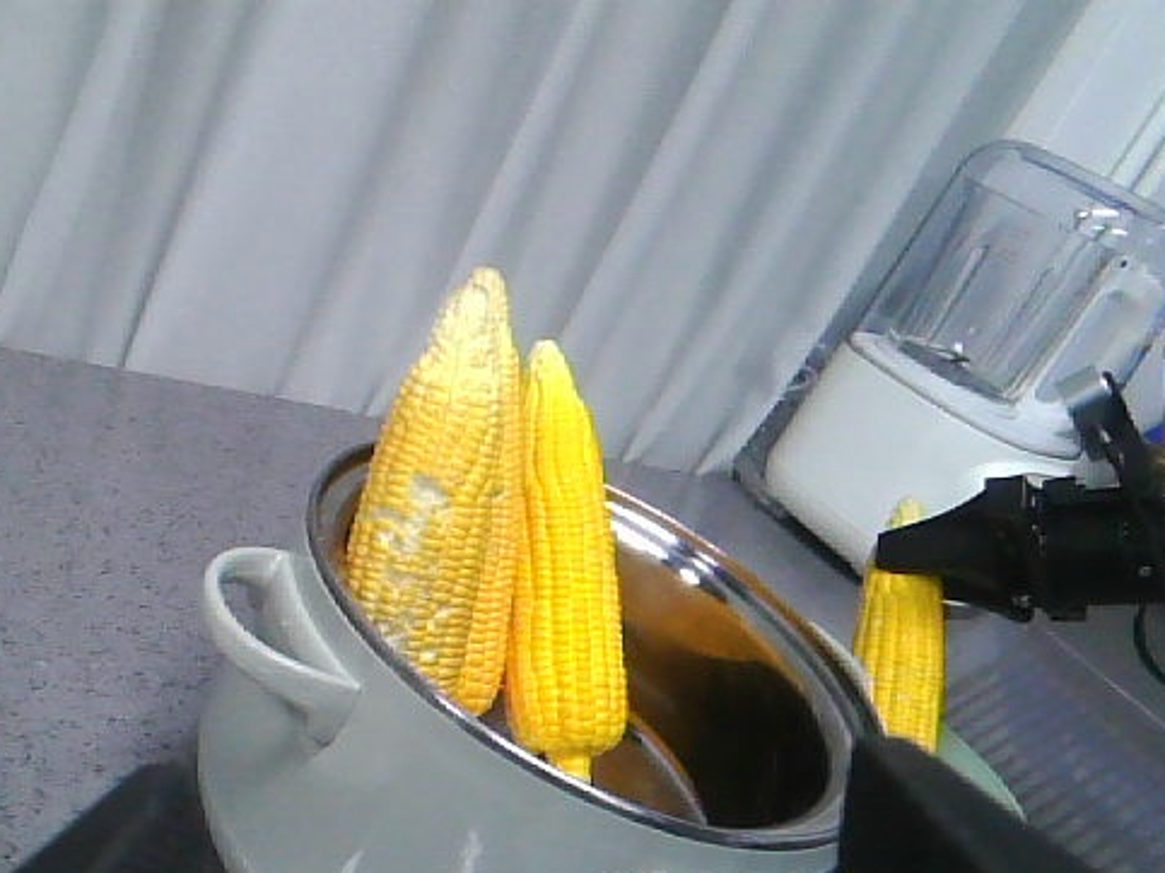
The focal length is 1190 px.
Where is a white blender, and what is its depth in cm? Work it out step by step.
Location: (1040, 276)
Endpoints: (859, 568), (1117, 186)
Size in the image = sqrt((1117 - 859)^2 + (568 - 186)^2) = 461 px
Real size ≈ 35.2 cm
Depth = focal length * real size / size in the image = 1190 * 35.2 / 461 = 90.9 cm
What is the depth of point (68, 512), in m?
0.598
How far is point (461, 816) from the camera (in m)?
0.354
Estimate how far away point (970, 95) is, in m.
0.988
